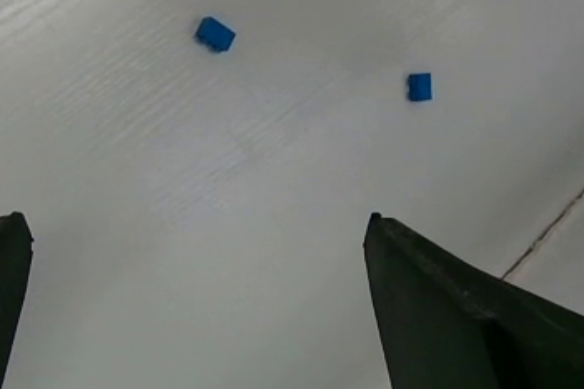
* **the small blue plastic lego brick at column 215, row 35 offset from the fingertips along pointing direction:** 15.8 centimetres
